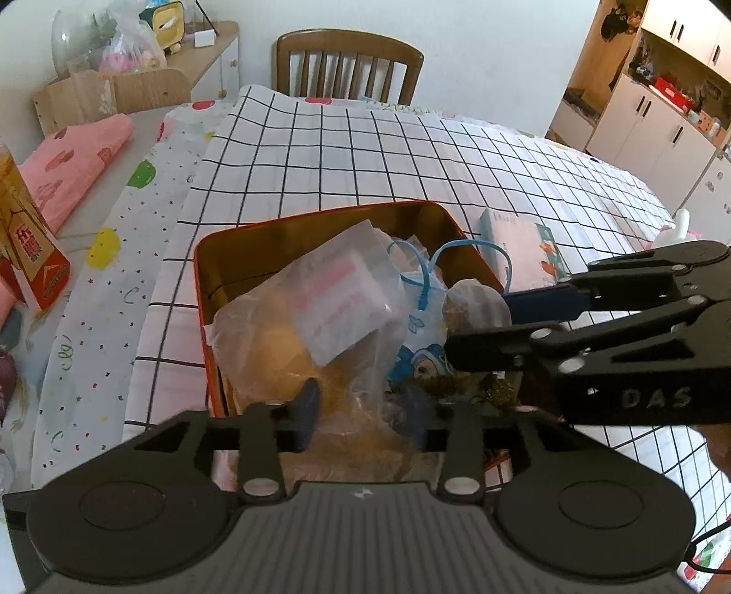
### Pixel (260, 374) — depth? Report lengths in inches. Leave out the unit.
6.1

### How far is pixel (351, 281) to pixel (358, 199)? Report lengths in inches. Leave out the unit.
7.8

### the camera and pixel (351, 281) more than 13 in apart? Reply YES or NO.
NO

